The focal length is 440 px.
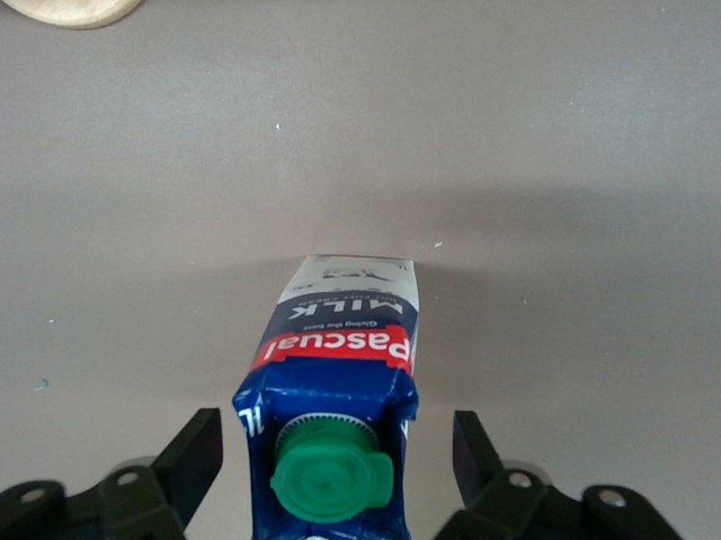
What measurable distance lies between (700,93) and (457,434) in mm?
281

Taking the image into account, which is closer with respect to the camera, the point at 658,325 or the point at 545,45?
the point at 545,45

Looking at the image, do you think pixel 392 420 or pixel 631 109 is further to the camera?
pixel 631 109

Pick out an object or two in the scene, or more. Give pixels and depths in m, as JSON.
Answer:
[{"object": "milk", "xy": [337, 359], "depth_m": 0.140}]

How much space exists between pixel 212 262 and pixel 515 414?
258 millimetres

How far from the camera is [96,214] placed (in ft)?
1.00

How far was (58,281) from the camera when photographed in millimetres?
319

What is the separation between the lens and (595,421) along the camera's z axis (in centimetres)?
34.1

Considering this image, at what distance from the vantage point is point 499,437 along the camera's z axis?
34.6cm

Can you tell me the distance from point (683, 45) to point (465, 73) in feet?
0.44

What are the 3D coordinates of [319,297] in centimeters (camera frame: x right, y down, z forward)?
(-2.0, 1.0, 19.4)

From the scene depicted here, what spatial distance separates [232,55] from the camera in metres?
0.28

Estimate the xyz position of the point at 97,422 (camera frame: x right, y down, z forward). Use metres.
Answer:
(-0.216, 0.120, 0.351)

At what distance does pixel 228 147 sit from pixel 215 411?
0.20m

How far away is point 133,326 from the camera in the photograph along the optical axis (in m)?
0.33

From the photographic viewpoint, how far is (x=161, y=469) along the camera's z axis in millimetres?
116

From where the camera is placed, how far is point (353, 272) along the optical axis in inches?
9.42
